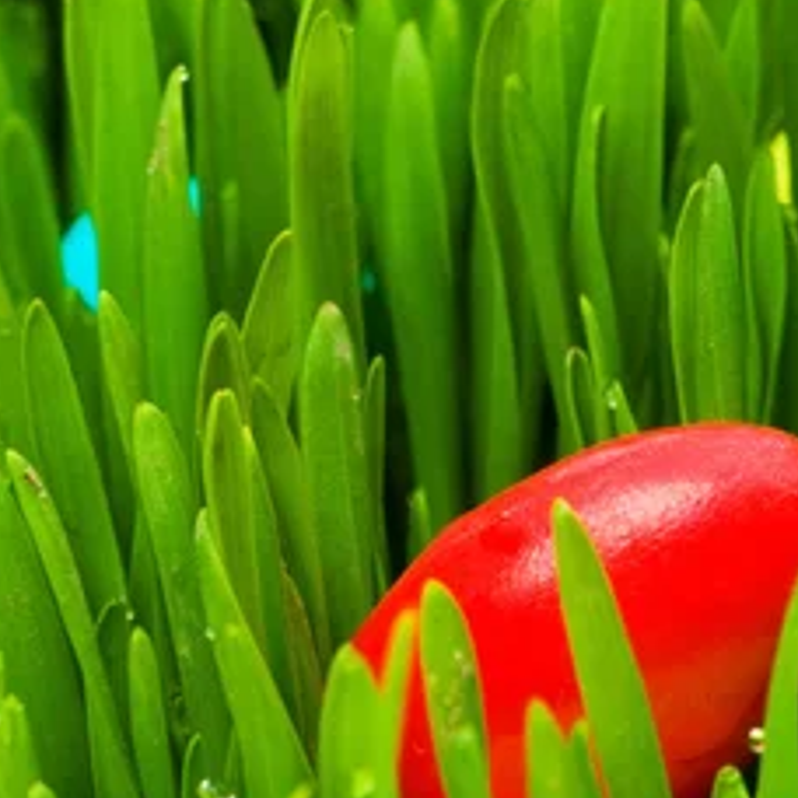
more distant: the blue egg at (89,250) or the red egg at (670,596):
the blue egg
spatial distance the red egg at (670,596) to the blue egg at (89,250):
128 mm
